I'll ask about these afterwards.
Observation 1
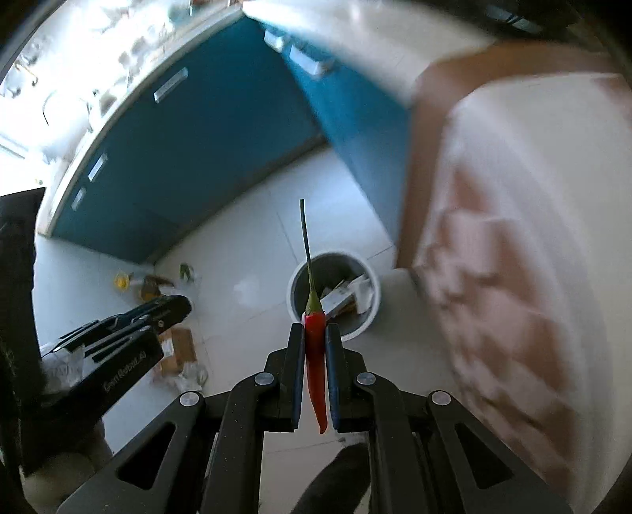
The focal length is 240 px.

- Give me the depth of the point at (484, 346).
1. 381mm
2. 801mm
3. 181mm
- 3.
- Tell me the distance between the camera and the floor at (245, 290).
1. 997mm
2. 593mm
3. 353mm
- 1.
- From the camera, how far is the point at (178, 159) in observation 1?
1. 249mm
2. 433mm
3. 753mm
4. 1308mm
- 3.
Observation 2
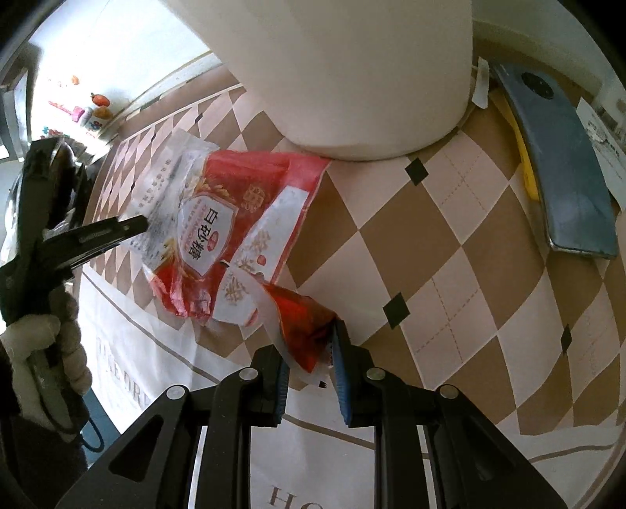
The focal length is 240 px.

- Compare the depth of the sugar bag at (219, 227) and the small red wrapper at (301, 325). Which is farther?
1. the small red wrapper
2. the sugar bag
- 2.
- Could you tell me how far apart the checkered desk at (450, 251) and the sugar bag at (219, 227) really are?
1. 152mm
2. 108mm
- 1.
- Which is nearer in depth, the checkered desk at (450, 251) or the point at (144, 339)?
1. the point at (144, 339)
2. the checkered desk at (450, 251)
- 2.
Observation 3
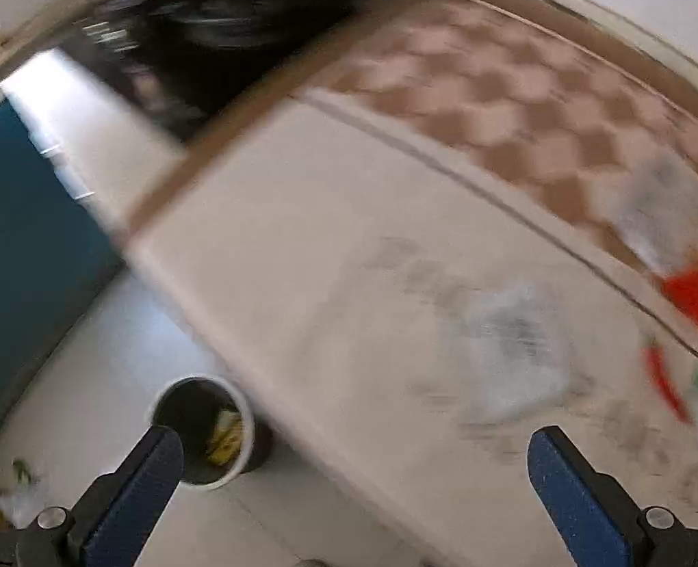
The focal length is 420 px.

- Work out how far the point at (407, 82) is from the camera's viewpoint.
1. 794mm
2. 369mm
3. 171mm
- 2.
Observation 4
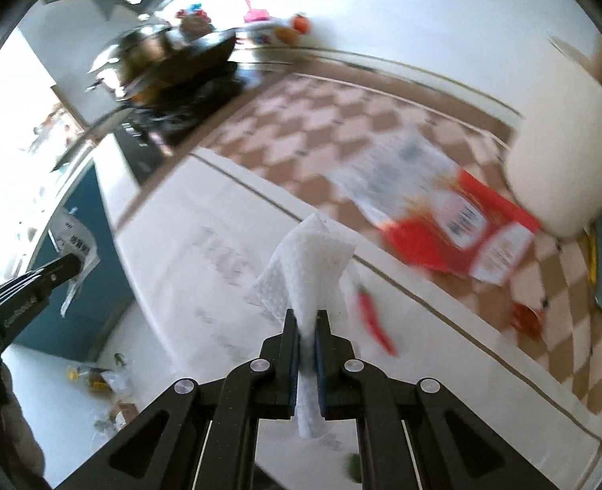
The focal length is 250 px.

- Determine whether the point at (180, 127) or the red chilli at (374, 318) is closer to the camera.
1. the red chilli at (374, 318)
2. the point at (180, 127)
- 1.
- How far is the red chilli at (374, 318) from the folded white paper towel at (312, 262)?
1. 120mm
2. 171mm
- 1.
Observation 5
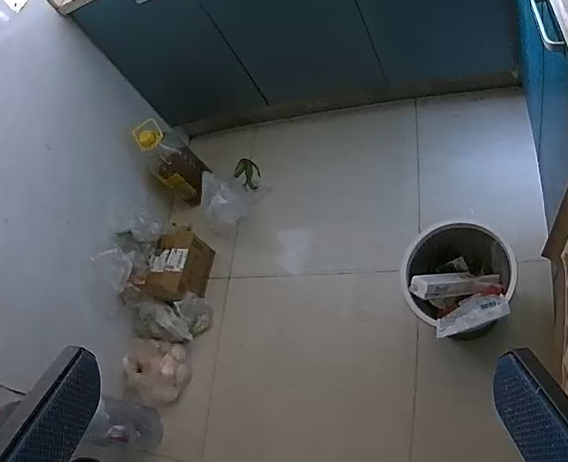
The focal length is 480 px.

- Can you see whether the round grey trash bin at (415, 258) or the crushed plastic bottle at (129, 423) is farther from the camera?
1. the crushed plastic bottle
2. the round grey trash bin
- 1.
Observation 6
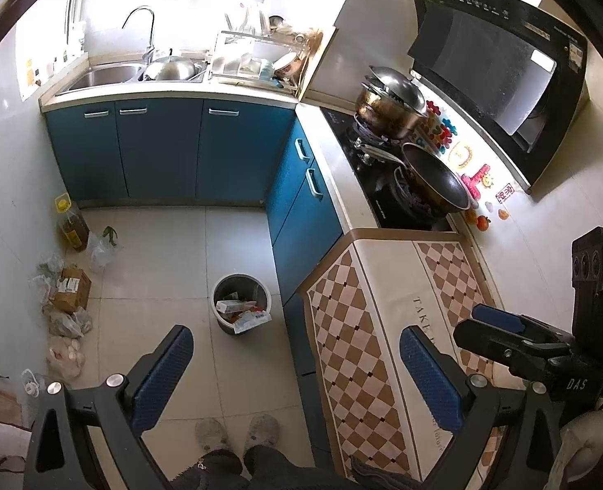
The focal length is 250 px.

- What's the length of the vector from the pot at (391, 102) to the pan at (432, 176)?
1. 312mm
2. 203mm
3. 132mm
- 1.
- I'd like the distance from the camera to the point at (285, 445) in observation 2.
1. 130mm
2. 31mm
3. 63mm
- 1.
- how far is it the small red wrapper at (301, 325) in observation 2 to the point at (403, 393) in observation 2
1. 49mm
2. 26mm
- 1.
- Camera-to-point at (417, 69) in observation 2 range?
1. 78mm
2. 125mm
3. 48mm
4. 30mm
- 1.
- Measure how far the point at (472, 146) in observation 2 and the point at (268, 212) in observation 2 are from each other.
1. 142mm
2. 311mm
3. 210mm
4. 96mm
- 1.
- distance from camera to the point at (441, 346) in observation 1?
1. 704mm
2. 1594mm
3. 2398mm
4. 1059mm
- 1.
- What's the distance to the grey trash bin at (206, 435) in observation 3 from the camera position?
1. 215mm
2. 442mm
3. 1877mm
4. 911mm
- 4.
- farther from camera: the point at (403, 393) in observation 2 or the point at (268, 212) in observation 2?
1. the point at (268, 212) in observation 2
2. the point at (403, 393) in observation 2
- 1.
